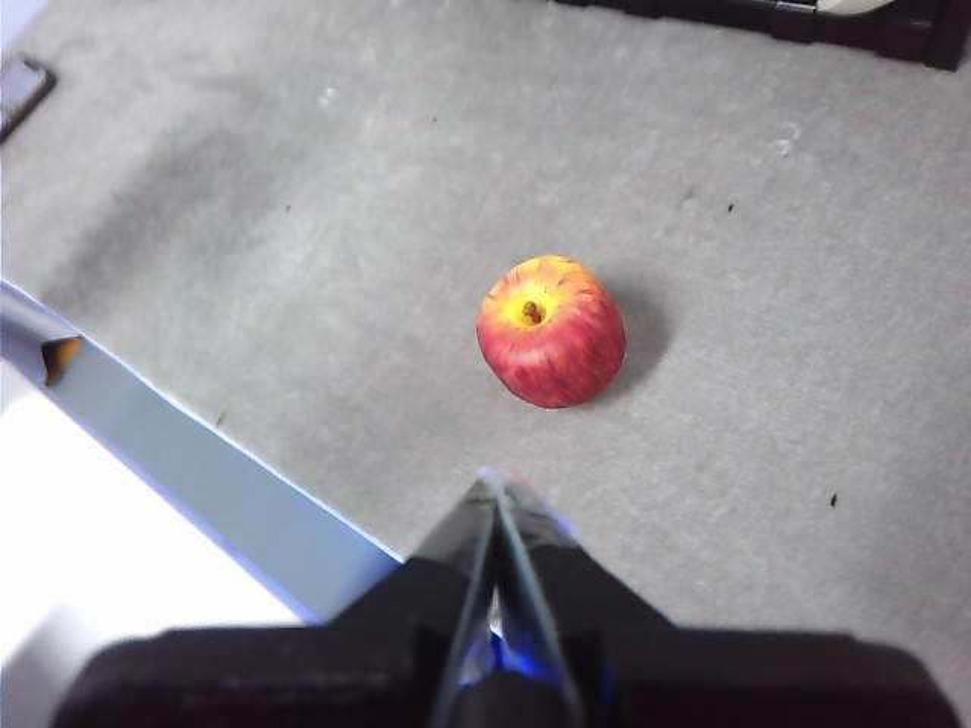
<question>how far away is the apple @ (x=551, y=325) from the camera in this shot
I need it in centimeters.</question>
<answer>31.5</answer>
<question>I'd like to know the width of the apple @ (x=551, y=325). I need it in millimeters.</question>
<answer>73</answer>
